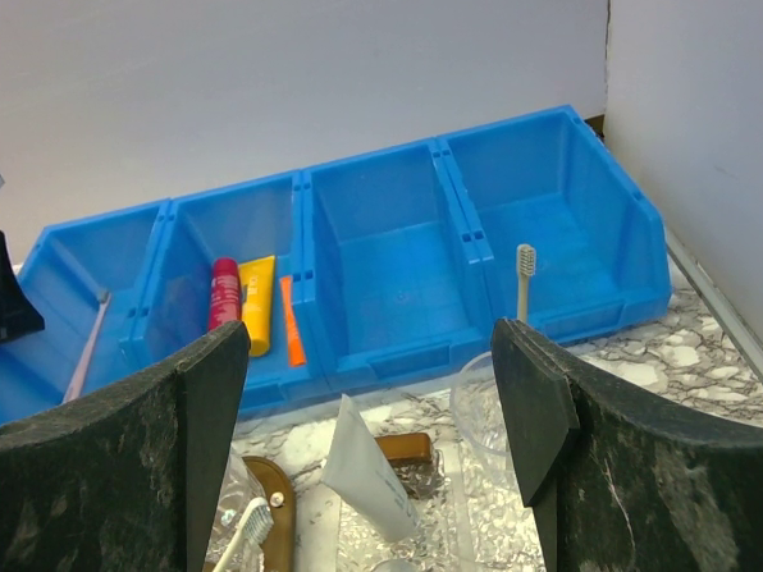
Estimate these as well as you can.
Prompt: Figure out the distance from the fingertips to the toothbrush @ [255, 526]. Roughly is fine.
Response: roughly 19 centimeters

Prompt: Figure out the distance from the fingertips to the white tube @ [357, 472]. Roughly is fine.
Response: Close to 17 centimeters.

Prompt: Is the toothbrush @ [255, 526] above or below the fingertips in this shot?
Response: The toothbrush @ [255, 526] appears below the fingertips in the shot.

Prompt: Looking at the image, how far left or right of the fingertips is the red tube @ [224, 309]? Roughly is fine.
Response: Approximately 17 centimeters to the left.

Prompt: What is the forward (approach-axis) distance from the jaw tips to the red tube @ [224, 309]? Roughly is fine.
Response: 23 centimeters along the approach axis.

